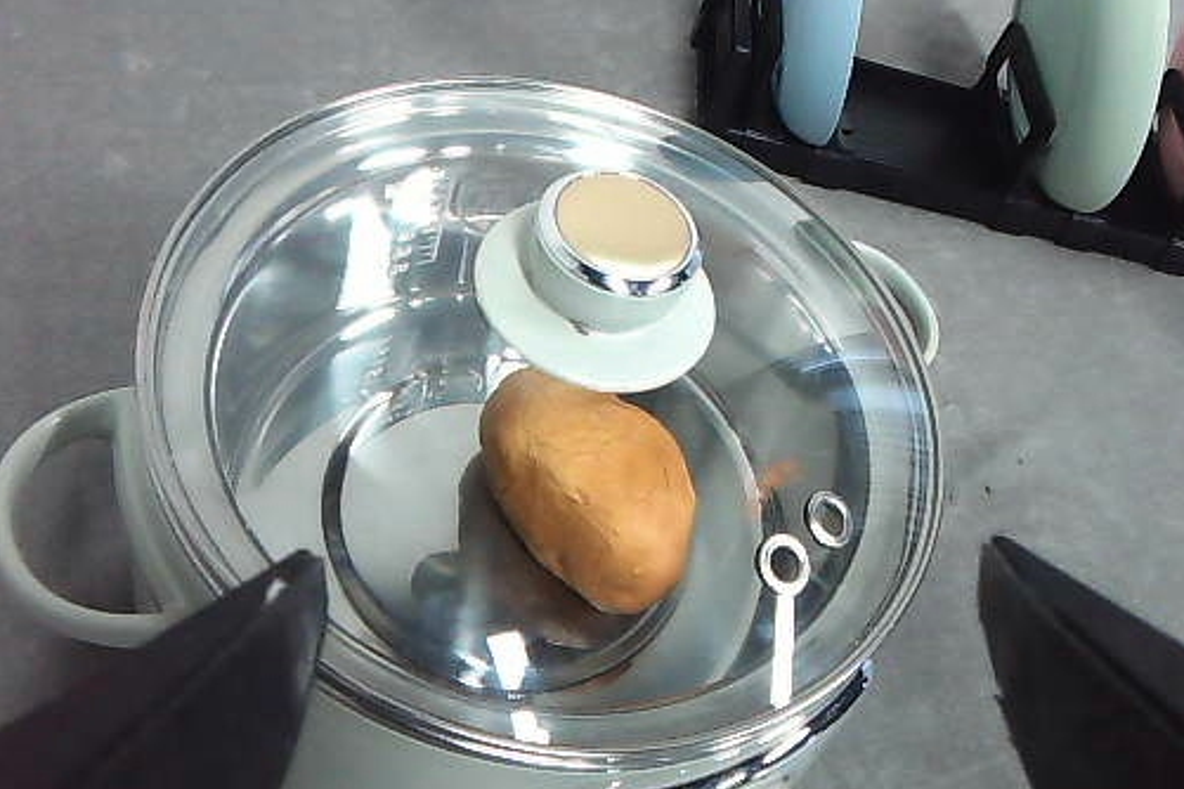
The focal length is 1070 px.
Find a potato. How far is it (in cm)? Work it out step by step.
Location: (587, 475)
Opposite edges: (488, 403), (685, 561)
Apparent size = √((685 − 488)² + (561 − 403)²) = 253 px
True size ≈ 8.6 cm
Distance = focal length × true size ÷ apparent size = 1070 × 8.6 ÷ 253 = 36.4 cm
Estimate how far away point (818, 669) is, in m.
0.289
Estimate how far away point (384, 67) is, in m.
0.601
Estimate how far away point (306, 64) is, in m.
0.583
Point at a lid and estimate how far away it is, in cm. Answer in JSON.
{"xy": [324, 357], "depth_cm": 38.1}
